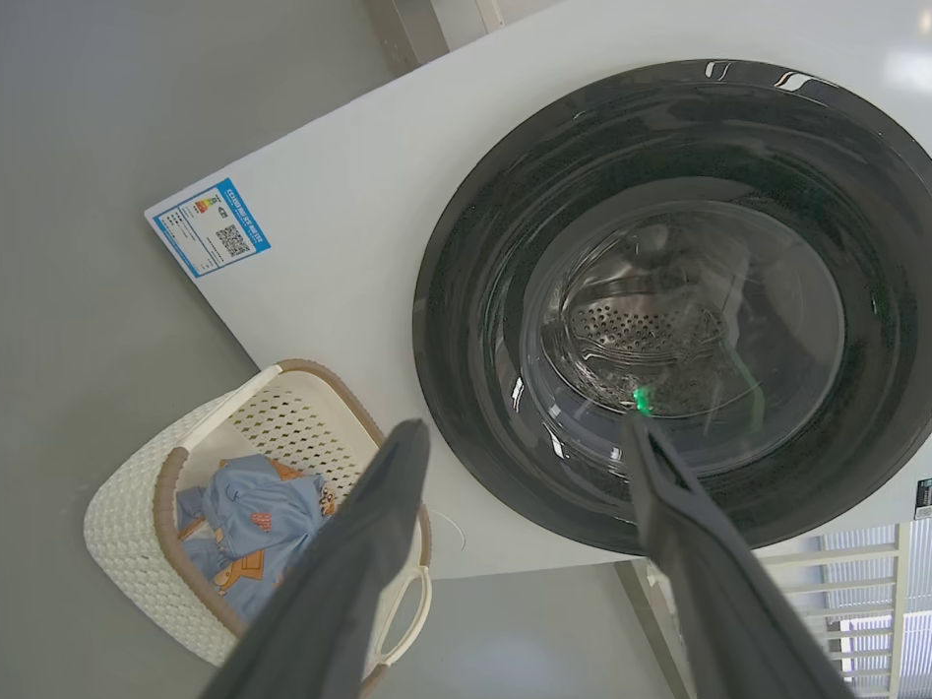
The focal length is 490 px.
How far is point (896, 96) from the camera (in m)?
0.32
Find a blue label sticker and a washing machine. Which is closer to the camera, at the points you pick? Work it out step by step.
Blue label sticker: pixel (209, 227), depth ≈ 43.3 cm
Washing machine: pixel (720, 215), depth ≈ 38.5 cm
Compare the depths: 38.5 < 43.3
Closer: washing machine
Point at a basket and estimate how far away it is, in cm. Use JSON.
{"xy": [291, 416], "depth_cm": 49.1}
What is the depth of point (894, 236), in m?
0.35
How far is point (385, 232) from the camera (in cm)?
41.4
